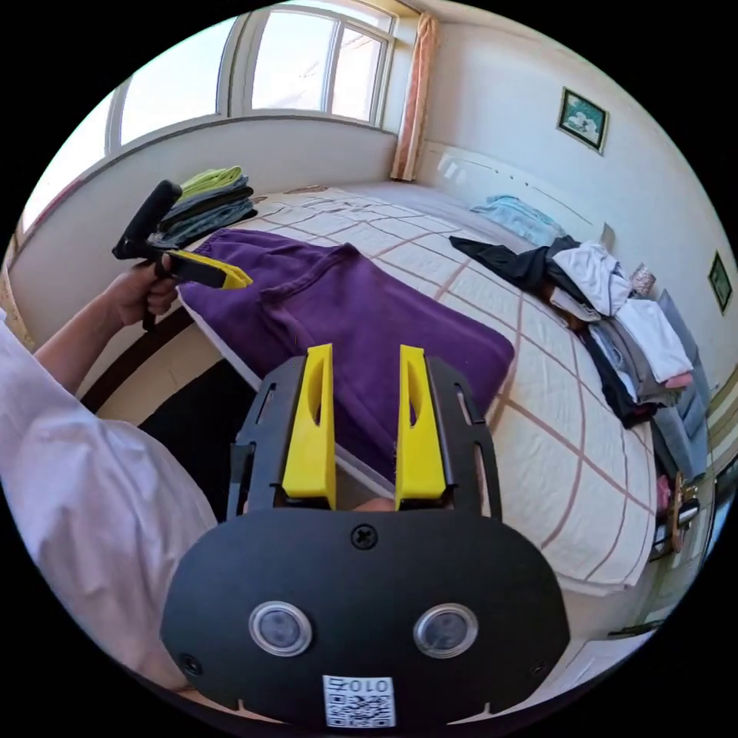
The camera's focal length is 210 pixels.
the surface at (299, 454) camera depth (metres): 0.068
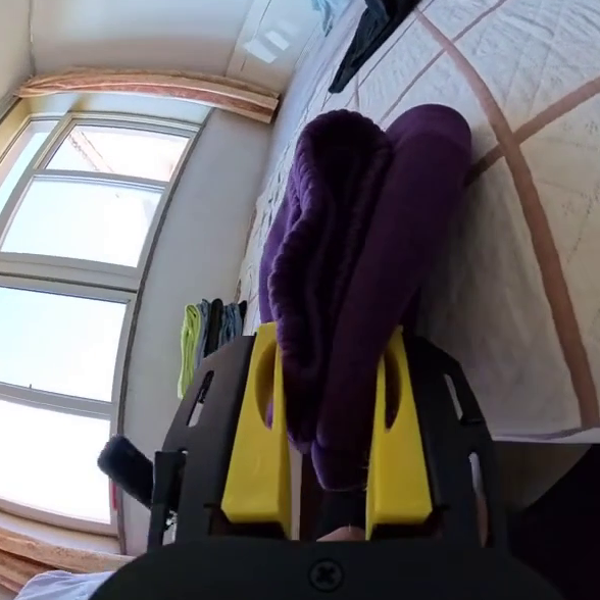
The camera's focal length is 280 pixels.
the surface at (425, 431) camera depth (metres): 0.066
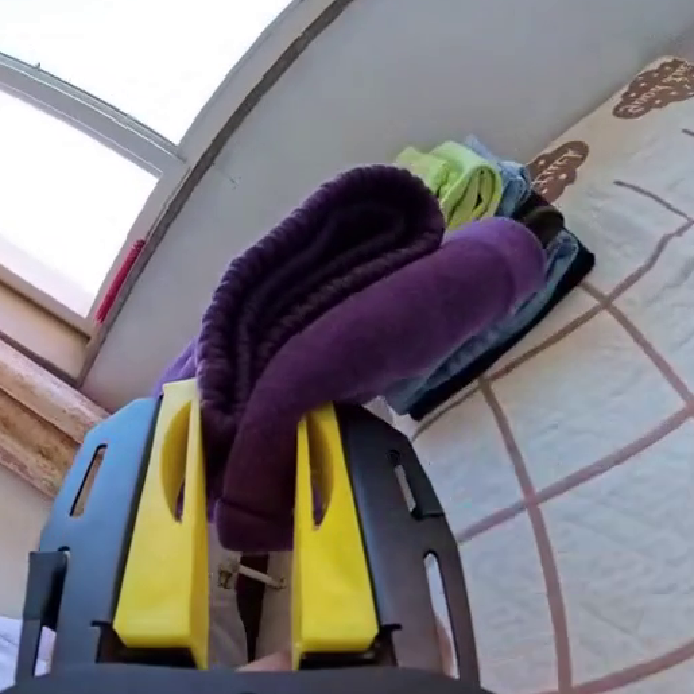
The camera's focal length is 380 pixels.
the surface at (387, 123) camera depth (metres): 0.758
